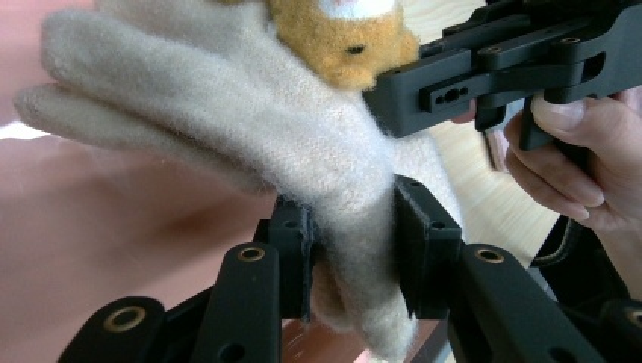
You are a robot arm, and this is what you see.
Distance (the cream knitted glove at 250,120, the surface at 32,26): 152 millimetres.
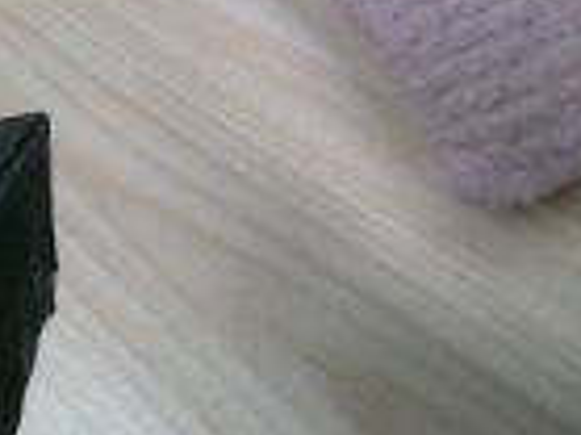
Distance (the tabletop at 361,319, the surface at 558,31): 48 millimetres.
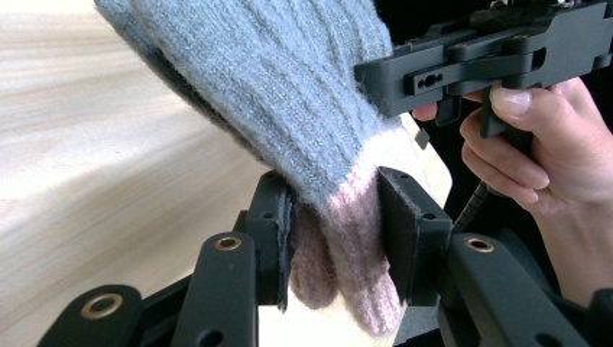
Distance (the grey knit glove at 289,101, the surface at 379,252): 51 millimetres.
